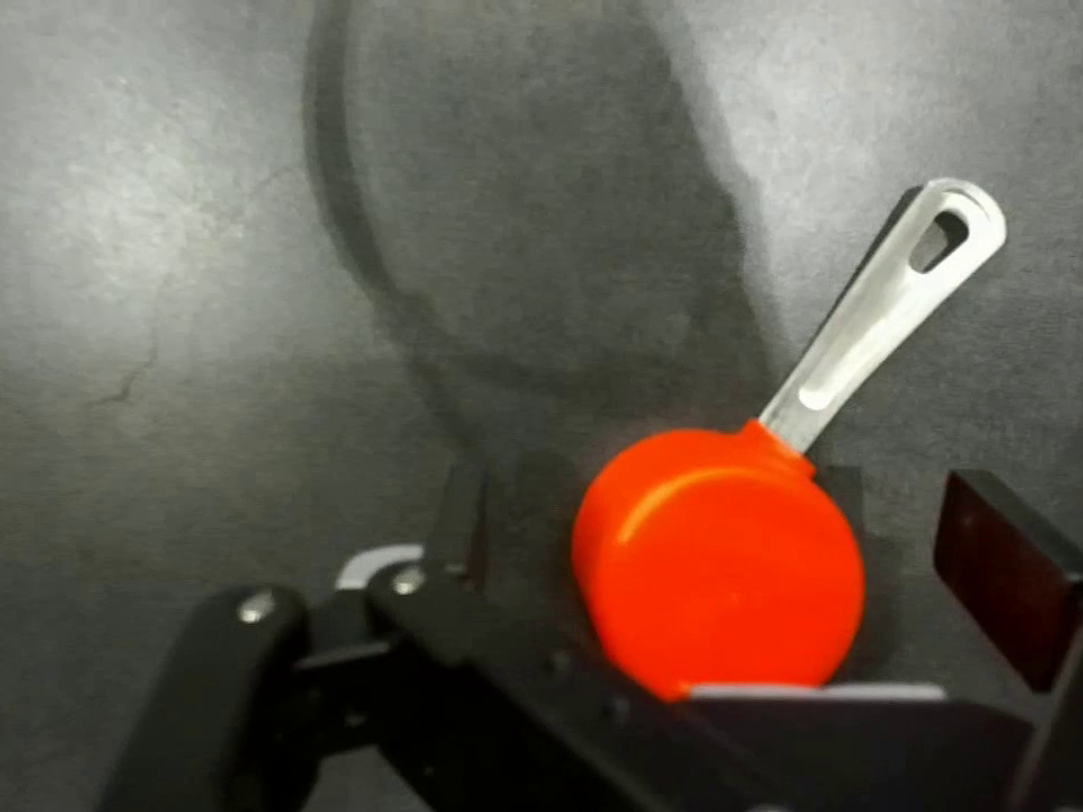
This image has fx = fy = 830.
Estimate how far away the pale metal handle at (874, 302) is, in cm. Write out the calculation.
Actual span: about 6.9 cm
Edge pixels: (759, 422), (983, 190)
Apparent span = sqrt((983 - 759)^2 + (422 - 190)^2) = 322 px
Distance from the camera = focal length * actual span / apparent span = 830 * 6.9 / 322 = 17.8 cm
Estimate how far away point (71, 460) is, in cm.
17.9
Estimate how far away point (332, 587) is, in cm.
18.5
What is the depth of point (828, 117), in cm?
17.7
